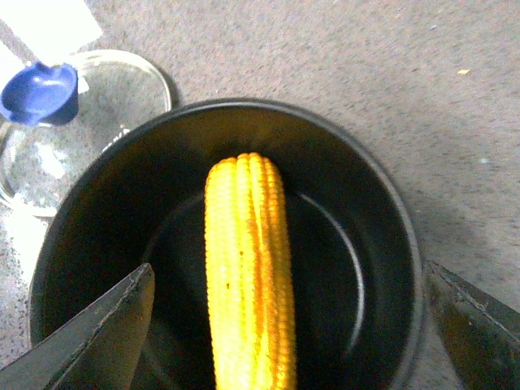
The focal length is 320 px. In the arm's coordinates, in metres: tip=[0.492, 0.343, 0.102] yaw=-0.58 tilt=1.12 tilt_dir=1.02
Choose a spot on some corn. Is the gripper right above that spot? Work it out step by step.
Corn: pixel (248, 253)
Going straight down, the gripper lands at: (281, 328)
Gap right in the image ≈ -0.017 m
Gap up in the image ≈ 0.035 m
Image right, in the arm's axes = (cos(yaw), sin(yaw)) = (cos(-0.58), sin(-0.58)) = (0.836, -0.548)
Image up, in the arm's axes = (-sin(yaw), cos(yaw)) = (0.548, 0.836)
Move = gap right · image right + gap up · image up = -0.017 · (0.836, -0.548) + 0.035 · (0.548, 0.836) = (0.005, 0.039) m
New position = tip + move = (0.492, 0.343) + (0.005, 0.039) = (0.497, 0.382) m
Distance to move = √(0.005² + 0.039²) = 0.039 m
Lined up (within 0.02 m)? 0.039 ≥ 0.02, so no
